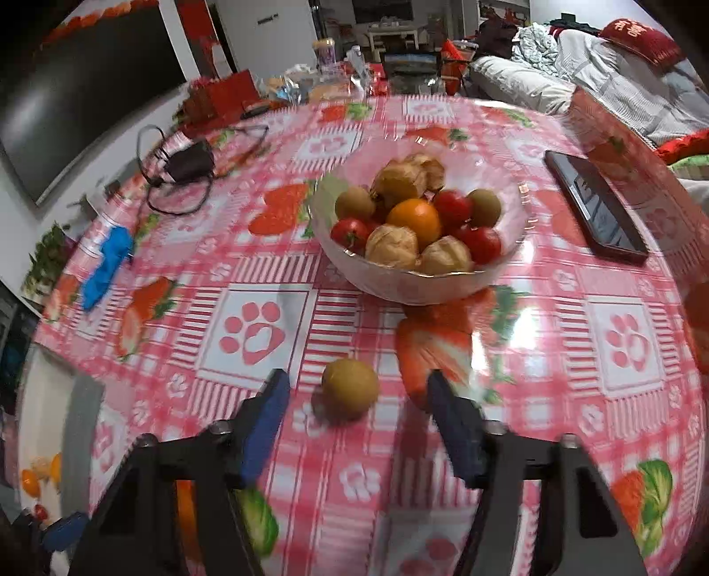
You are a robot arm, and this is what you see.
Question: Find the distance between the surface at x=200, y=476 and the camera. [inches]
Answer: 2.1 inches

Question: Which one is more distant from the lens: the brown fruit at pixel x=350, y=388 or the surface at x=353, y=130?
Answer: the surface at x=353, y=130

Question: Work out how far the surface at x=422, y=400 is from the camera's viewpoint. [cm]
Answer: 12.4 centimeters

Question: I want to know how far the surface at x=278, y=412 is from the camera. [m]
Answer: 0.099 meters

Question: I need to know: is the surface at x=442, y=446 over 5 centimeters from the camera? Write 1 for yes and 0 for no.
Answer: 1

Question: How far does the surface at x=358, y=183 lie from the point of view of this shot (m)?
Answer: 0.166 meters

